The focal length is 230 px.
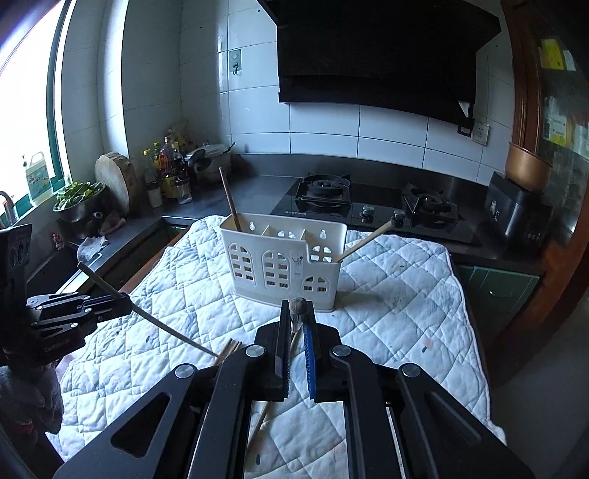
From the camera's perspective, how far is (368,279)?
1.477 ft

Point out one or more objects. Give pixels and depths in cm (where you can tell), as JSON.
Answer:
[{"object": "chopstick", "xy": [298, 308], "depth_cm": 11.4}, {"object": "gas stove", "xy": [368, 206], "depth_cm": 72.7}, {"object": "black appliance", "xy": [515, 214]}, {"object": "pot", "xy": [216, 164]}, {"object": "white utensil holder", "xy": [281, 255], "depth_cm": 33.3}, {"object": "quilted cloth", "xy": [387, 302], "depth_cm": 39.4}]

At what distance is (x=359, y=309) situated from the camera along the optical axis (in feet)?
1.264

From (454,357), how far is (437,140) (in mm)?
971

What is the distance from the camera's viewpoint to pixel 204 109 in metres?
1.010

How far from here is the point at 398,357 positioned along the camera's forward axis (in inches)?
11.75

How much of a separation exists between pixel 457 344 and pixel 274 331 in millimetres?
378

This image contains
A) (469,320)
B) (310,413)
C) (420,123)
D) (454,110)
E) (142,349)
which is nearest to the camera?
(310,413)

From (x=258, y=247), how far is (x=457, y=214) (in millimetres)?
788

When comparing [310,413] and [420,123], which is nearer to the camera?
[310,413]

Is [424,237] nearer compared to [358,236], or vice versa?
[358,236]

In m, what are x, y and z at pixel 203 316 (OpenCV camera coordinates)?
(-0.161, 0.117, 0.370)

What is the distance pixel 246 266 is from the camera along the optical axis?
36.6cm

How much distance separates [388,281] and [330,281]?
169 mm

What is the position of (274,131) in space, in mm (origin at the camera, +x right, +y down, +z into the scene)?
(-95, -592, 1015)

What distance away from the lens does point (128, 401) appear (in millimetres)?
215

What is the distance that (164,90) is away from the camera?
841mm

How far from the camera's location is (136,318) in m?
0.354
